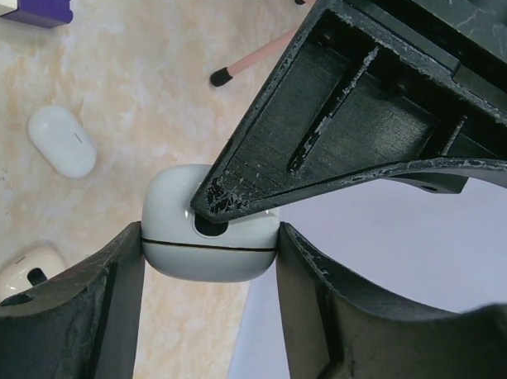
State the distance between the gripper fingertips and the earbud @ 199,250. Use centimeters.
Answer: The separation between the fingertips and the earbud @ 199,250 measures 2.1 cm.
